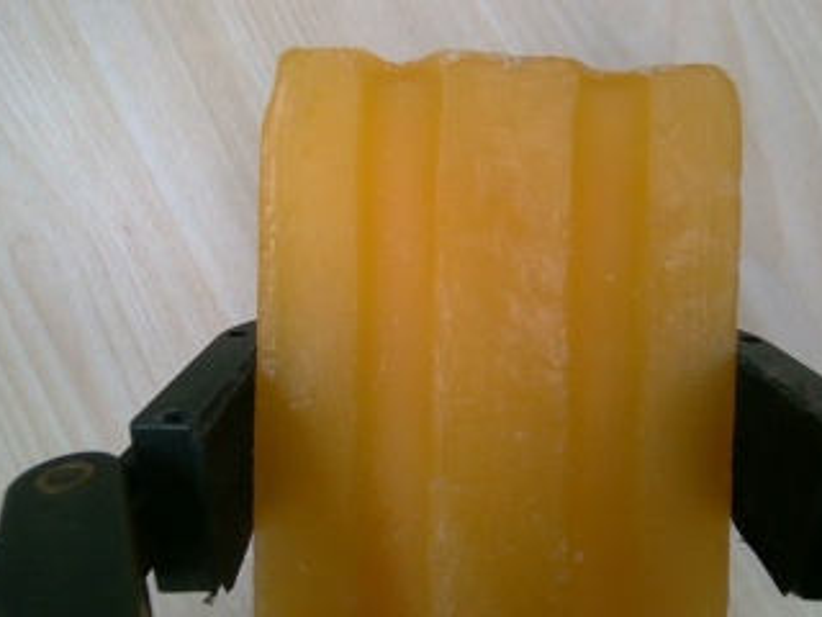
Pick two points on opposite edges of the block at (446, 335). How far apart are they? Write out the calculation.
Physical size ≈ 6.4 cm
Endpoints: (259, 331), (736, 343)
Apparent size = sqrt((736 - 259)^2 + (343 - 331)^2) = 477 px
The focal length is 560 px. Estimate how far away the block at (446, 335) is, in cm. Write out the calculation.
Distance = focal length * physical size / apparent size = 560 * 6.4 / 477 = 7.5 cm
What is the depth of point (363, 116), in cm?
7.3
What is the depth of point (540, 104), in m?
0.072
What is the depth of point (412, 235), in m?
0.073
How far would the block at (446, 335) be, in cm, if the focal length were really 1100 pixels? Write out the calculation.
Distance = focal length * physical size / apparent size = 1100 * 6.4 / 477 = 14.8 cm
